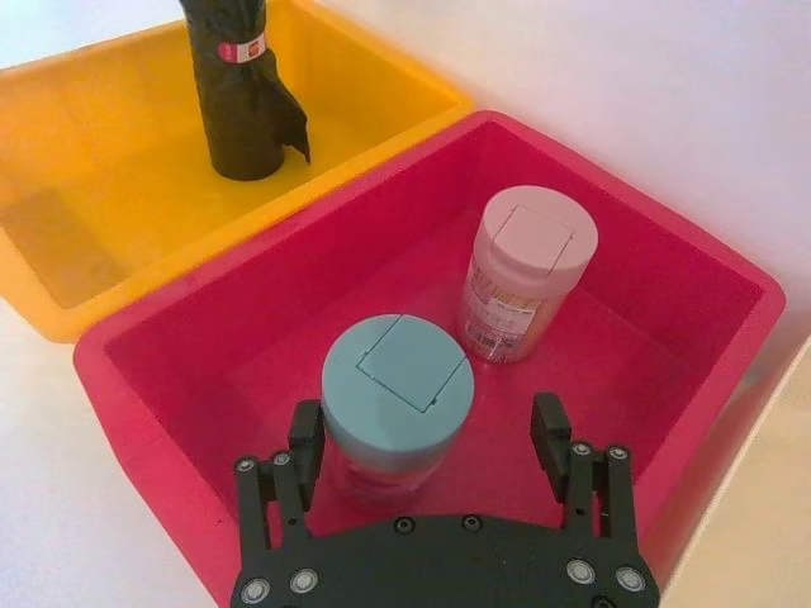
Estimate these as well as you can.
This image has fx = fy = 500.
(1) Judging by the image, how wide do you think the pink-lidded jar at column 526, row 271 is? Give it in cm. Roughly is fine.
Solution: 4cm.
(2) What depth does the camera see the blue-lidded jar at column 395, row 394 at? Give it in cm. Roughly is fine.
Solution: 15cm.
(3) Figure out the length of the pink-lidded jar at column 526, row 271. Give it in cm. Roughly is fine.
Solution: 9cm.
